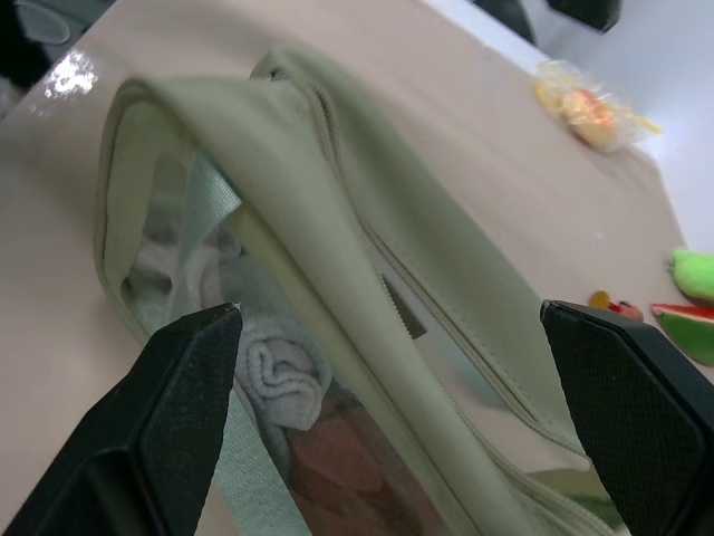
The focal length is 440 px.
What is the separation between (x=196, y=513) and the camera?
2.87 inches

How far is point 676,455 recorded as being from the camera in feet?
0.20

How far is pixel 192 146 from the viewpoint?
4.63 inches

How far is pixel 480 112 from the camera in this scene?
526mm

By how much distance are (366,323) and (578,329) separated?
5.0 cm

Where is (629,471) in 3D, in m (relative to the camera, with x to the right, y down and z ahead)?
(0.046, 0.033, 0.073)

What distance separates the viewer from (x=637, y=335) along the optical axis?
0.07 metres

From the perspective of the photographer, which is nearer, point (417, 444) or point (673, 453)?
point (673, 453)

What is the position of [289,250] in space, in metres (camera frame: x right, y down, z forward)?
(-0.017, -0.005, 0.117)

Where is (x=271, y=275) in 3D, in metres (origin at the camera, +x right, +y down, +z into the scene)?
(-0.023, 0.001, 0.125)

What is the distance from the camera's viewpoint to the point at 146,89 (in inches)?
4.60

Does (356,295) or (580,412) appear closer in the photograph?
(580,412)

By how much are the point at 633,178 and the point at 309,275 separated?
0.72m

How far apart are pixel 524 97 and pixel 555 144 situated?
8.8 centimetres

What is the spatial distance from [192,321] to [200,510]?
0.109 feet

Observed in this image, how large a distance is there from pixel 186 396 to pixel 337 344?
0.05 m

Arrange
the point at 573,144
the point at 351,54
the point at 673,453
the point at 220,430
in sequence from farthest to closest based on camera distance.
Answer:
the point at 573,144
the point at 351,54
the point at 220,430
the point at 673,453

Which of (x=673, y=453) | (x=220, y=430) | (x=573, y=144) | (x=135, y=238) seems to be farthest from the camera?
(x=573, y=144)

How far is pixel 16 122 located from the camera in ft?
0.76

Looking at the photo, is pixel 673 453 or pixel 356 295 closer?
pixel 673 453

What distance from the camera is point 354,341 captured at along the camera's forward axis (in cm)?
11.5

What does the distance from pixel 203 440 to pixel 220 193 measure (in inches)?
2.56

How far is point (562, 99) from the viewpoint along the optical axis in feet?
2.00
